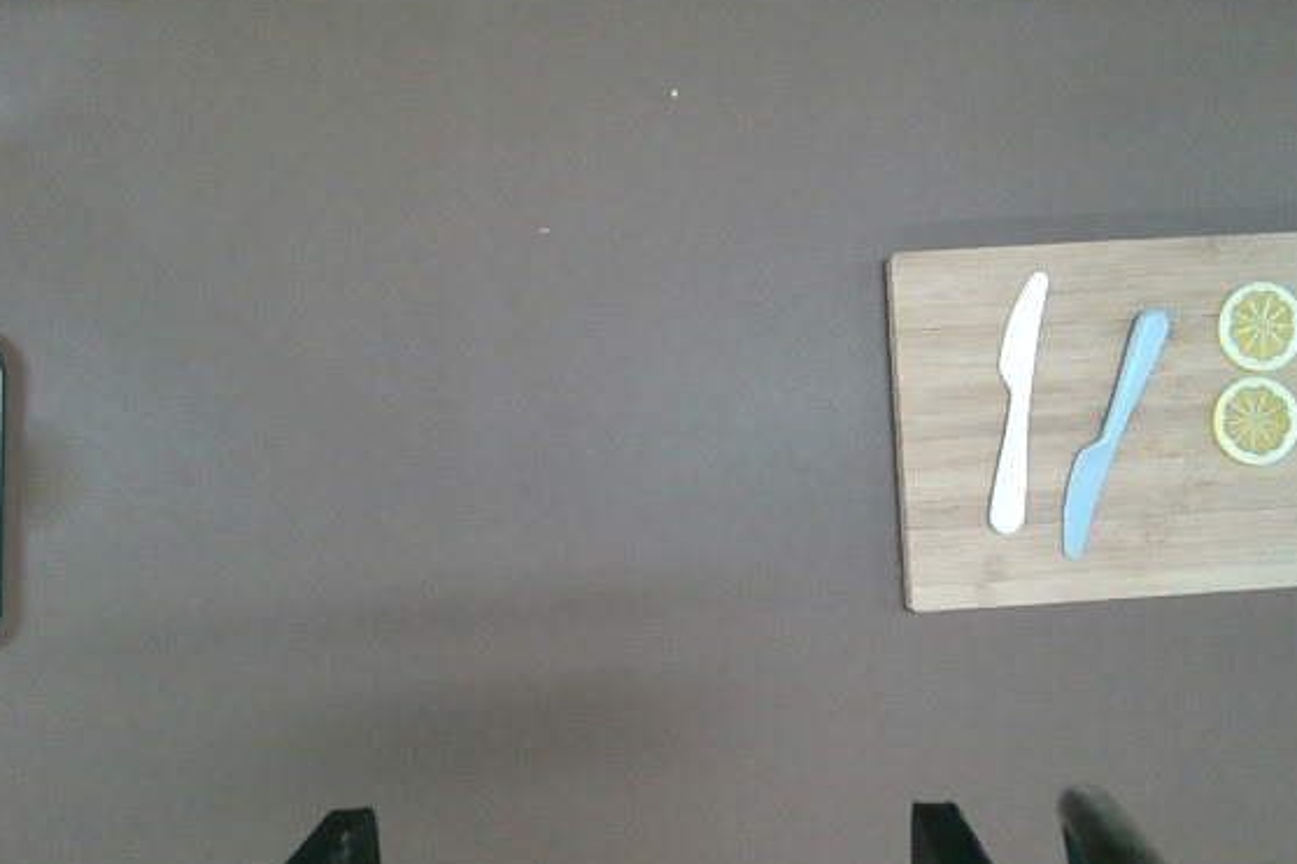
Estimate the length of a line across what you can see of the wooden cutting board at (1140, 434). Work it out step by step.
Physical size ≈ 23.6 cm
Opposite edges: (1130, 240), (1149, 594)
Size in pixels = √((1149 − 1130)² + (594 − 240)²) = 355 px
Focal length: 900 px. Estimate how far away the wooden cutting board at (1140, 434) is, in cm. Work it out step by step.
Distance from the camera = focal length × physical size / size in pixels = 900 × 23.6 / 355 = 59.8 cm
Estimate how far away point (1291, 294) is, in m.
0.60
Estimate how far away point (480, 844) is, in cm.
60.2
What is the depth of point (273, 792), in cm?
59.9
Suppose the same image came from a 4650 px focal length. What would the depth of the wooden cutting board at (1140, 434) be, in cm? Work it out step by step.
Distance from the camera = focal length × physical size / size in pixels = 4650 × 23.6 / 355 = 309.1 cm
